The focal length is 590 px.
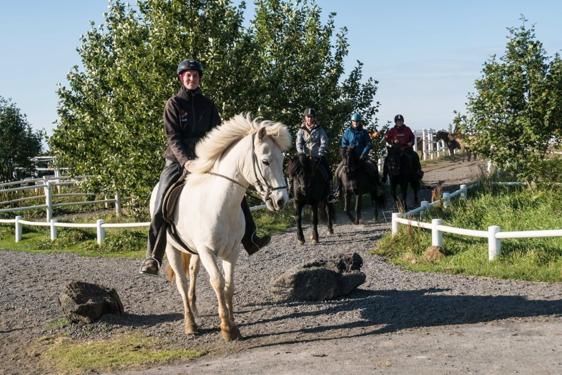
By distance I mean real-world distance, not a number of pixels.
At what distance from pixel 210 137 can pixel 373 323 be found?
2.86 m

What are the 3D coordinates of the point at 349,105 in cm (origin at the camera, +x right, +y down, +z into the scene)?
(229, -273, 1973)

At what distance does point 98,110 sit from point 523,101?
41.2 feet

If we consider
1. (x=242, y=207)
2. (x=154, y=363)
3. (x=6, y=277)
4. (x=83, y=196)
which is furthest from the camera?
(x=83, y=196)

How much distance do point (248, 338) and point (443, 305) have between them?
2498 millimetres

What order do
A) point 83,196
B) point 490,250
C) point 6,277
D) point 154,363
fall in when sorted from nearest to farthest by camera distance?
point 154,363 < point 490,250 < point 6,277 < point 83,196

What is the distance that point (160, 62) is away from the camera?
50.7 feet

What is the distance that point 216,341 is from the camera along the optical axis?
21.8 ft

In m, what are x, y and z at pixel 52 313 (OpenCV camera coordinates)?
(-3.25, 1.79, 8.45)

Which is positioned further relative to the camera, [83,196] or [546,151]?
[83,196]

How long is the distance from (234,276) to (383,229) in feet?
17.1

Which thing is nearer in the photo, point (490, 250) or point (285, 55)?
point (490, 250)

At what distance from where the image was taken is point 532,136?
1413cm

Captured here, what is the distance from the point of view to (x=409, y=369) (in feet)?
16.6

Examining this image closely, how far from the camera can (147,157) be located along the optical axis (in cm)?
1598

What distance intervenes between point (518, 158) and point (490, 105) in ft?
4.97

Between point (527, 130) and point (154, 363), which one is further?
point (527, 130)

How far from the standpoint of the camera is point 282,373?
17.2 feet

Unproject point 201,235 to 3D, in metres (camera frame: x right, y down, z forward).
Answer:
(-0.87, 0.52, 6.48)

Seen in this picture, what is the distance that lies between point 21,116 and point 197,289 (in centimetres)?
2013

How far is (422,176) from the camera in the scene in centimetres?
2066

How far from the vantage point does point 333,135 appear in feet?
61.9

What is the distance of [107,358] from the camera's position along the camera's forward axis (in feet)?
20.4
